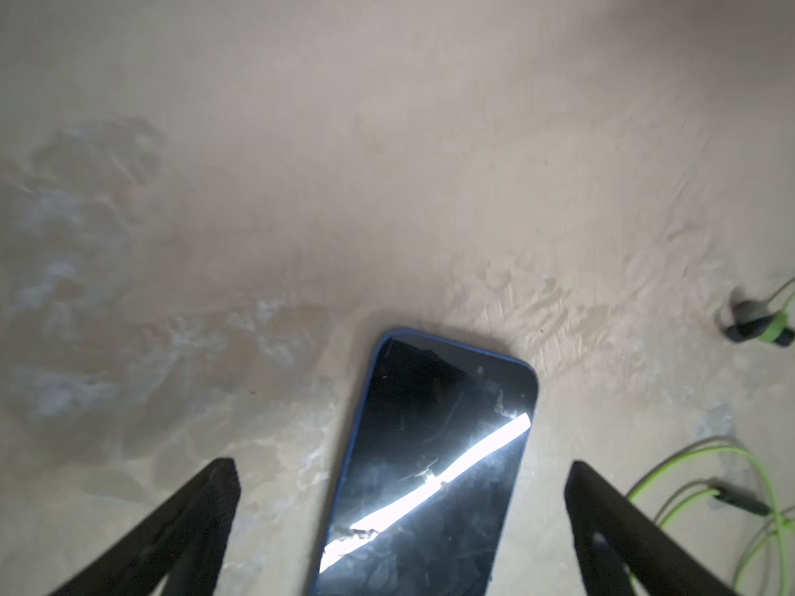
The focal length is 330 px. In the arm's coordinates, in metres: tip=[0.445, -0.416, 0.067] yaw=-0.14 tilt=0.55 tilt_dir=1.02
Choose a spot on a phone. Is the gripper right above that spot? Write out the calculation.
Phone: at (437, 464)
Going straight down, the gripper lands at: (387, 432)
Offset right in the picture ≈ 0.020 m
Offset up in the picture ≈ -0.014 m
Picture right, in the arm's axes = (cos(yaw), sin(yaw)) = (cos(-0.14), sin(-0.14)) = (0.990, -0.140)
Picture up, in the arm's axes = (-sin(yaw), cos(yaw)) = (0.140, 0.990)
Move = offset right * picture right + offset up * picture up = 0.020 * (0.990, -0.140) + (-0.014) * (0.140, 0.990) = (0.018, -0.017) m
Goal = tip + move = (0.445, -0.416) + (0.018, -0.017) = (0.463, -0.433) m
Distance to move = sqrt(0.018^2 + (-0.017)^2) = 0.025 m
Lined up (within 0.02 m)? 0.025 >= 0.02, so no
